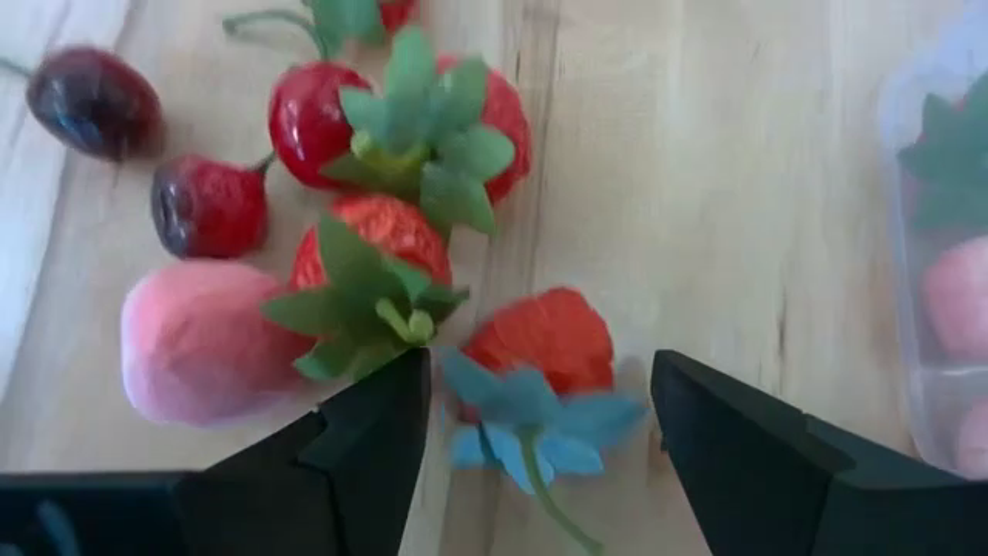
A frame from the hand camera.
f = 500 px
To move away from the green leaf cap seen at 375,314, should the gripper go up or down in the image?
Down.
Comparing the red cherry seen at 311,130 with the red strawberry seen at 544,332, which one lies farther from the fingertips of the gripper?
The red cherry.
Looking at the picture, would you say the red strawberry seen at 544,332 is left or right of the green leaf cap seen at 375,314?
Right.
